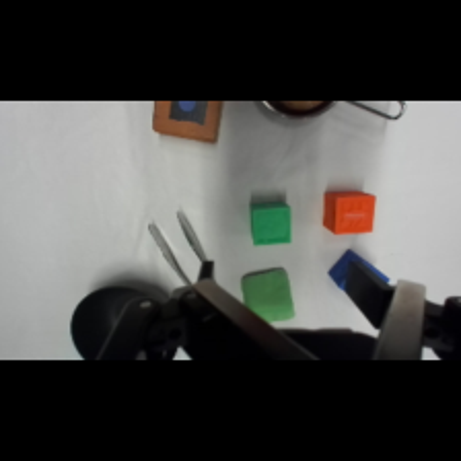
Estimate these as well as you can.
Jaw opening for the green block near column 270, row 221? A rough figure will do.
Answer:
6 centimeters
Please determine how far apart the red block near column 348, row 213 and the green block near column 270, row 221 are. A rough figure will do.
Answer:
11 centimeters
